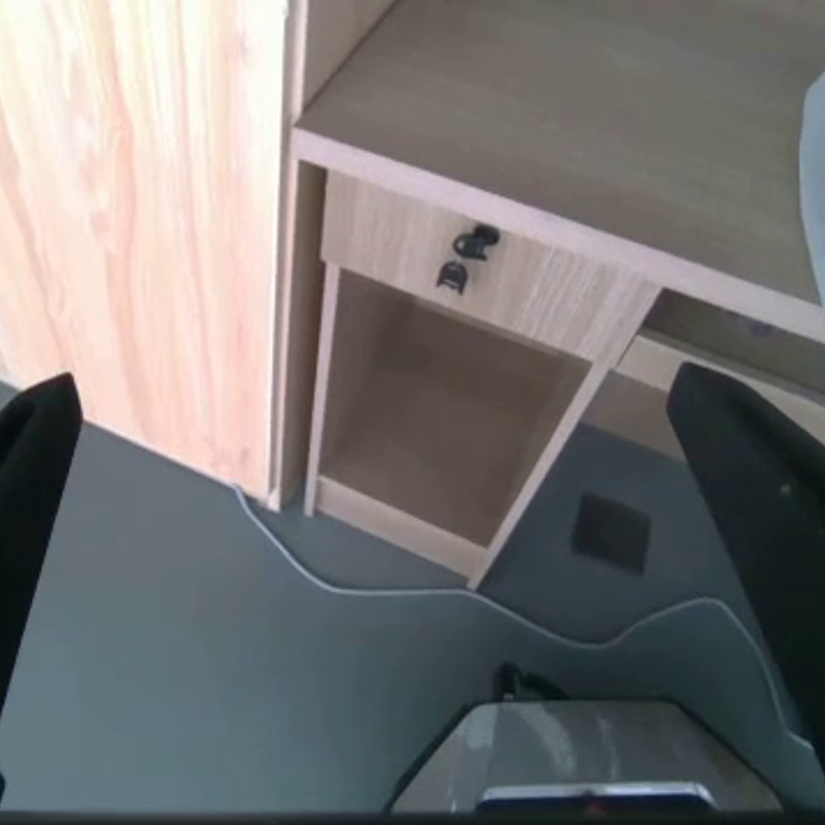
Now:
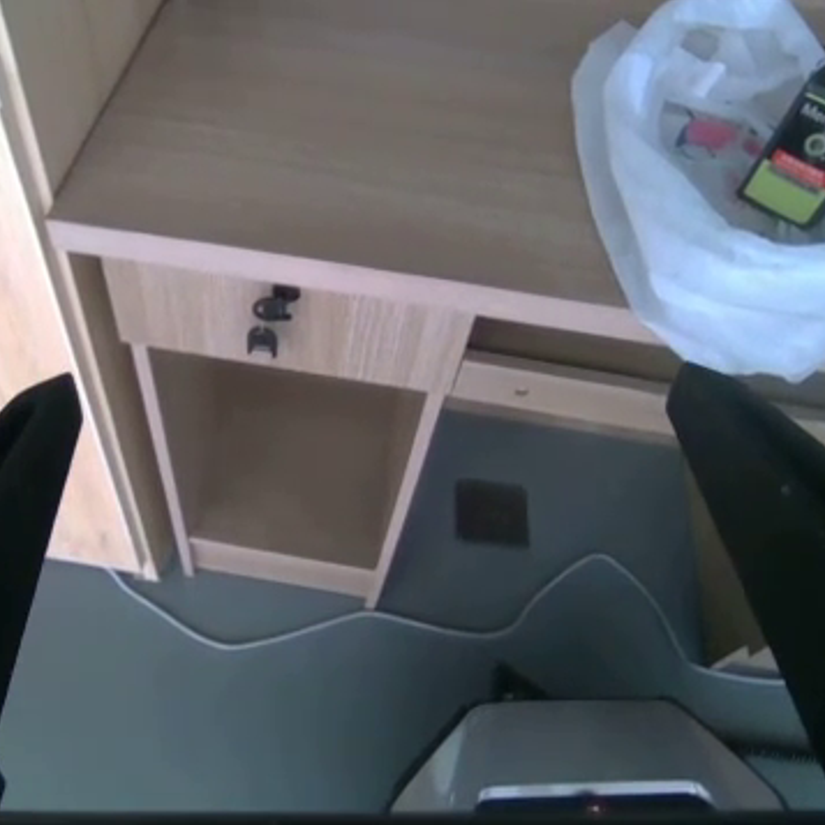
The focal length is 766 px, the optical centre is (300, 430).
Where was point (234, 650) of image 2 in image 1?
[337, 593]
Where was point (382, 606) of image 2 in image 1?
[483, 590]
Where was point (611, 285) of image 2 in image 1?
[807, 282]
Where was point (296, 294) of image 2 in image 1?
[496, 237]
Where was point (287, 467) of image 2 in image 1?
[423, 436]
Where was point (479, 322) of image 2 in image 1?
[664, 295]
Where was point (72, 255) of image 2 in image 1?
[303, 164]
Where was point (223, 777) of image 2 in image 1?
[299, 701]
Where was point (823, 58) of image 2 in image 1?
out of view
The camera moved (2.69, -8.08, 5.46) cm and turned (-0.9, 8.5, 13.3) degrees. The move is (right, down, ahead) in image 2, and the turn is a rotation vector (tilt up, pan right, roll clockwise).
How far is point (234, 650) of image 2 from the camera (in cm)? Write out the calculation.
Match in image 1: (337, 593)
Lens distortion: small
With the camera's turn undone = (337, 593) rotated by (0.9, -8.5, -13.3) degrees = (259, 581)
Shift in y = 581 - 650 = -69 px
Pixels from centre = 581 - 430 = 151 px
Depth = (focal length * move down - pixels from centre * move ahead) / shift = (766 * (-8.08) - 151 * 5.46) / (-69) = (-6189.28 - 824.46) / (-69) = -7013.74 / (-69) = 101.6 cm
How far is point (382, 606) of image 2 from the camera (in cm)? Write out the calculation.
Match in image 1: (483, 590)
Lens distortion: small
With the camera's turn undone = (483, 590) rotated by (0.9, -8.5, -13.3) degrees = (396, 541)
Shift in y = 541 - 606 = -65 px
Pixels from centre = 541 - 430 = 111 px
Depth = (focal length * move down - pixels from centre * move ahead) / shift = (766 * (-8.08) - 111 * 5.46) / (-65) = (-6189.28 - 606.06) / (-65) = -6795.34 / (-65) = 104.5 cm
